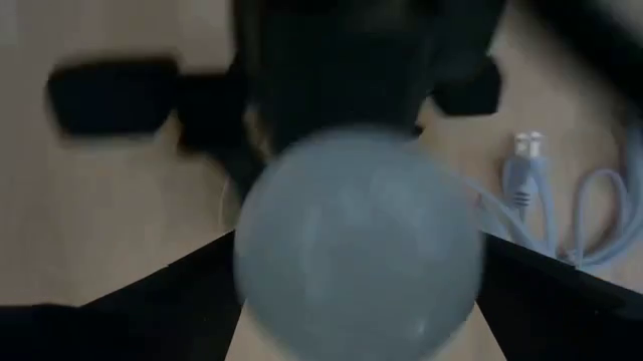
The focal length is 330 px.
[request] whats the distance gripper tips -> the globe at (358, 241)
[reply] 1.6 inches in a straight line.
